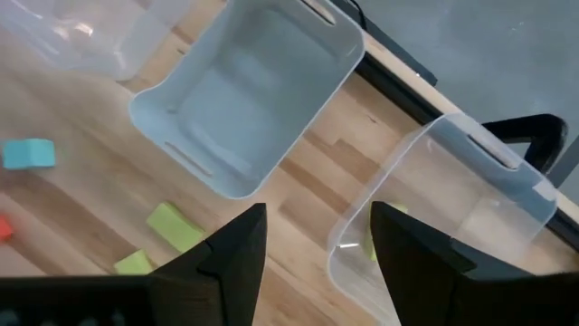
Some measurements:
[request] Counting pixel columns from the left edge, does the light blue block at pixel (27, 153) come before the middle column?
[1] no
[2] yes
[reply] [2] yes
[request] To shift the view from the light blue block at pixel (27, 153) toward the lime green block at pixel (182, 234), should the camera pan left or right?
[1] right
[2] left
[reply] [1] right
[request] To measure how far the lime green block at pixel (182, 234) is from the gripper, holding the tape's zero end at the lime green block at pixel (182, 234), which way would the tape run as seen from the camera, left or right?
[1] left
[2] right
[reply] [2] right
